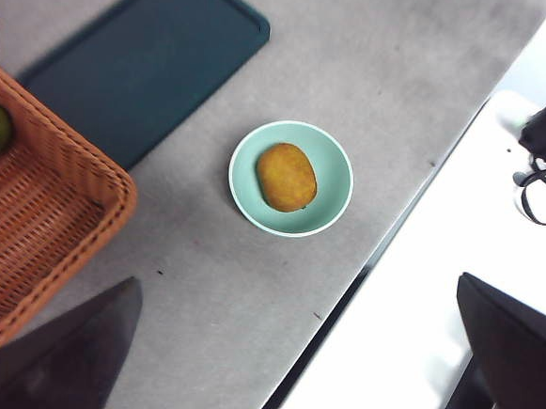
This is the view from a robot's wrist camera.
Straight-line distance, the yellowish fruit @ (286, 177) to the dark teal rectangular plate @ (144, 56): 0.229m.
The span of the yellowish fruit from edge to edge is 0.058m.
Comparing the dark teal rectangular plate and the yellowish fruit, the more distant object is the dark teal rectangular plate.
